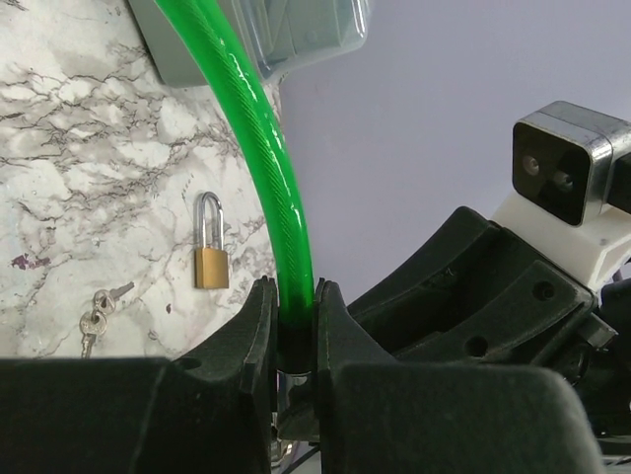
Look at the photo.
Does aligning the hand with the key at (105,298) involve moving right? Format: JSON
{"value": false}
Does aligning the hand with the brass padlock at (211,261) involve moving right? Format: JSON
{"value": false}
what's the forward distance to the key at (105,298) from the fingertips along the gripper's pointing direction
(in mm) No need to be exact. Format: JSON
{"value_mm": 77}
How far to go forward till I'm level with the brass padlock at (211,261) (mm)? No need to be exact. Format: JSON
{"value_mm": 182}
